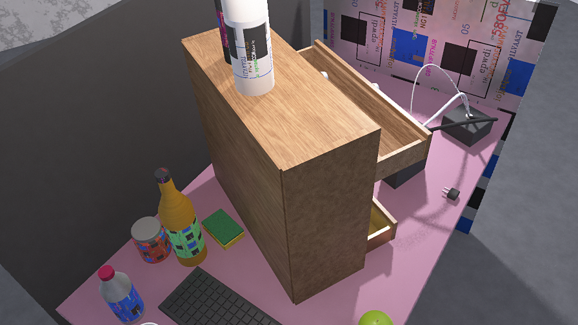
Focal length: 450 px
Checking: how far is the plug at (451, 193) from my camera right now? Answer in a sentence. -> From the lens, the plug at (451, 193) is about 47.0 inches away.
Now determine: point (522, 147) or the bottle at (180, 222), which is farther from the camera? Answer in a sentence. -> Between point (522, 147) and the bottle at (180, 222), the more distant from the lens is point (522, 147).
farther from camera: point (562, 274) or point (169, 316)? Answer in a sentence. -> Looking at point (562, 274) and point (169, 316), the one further back is point (562, 274).
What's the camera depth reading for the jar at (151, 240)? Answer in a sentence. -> The depth of the jar at (151, 240) is 41.4 inches.
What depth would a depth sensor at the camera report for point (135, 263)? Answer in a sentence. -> The photo places point (135, 263) at a depth of 44.1 inches.
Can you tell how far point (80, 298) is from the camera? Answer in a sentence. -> The distance from the camera to point (80, 298) is 41.8 inches.
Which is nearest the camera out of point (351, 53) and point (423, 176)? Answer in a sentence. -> Between point (351, 53) and point (423, 176), the lens is nearest to point (423, 176).
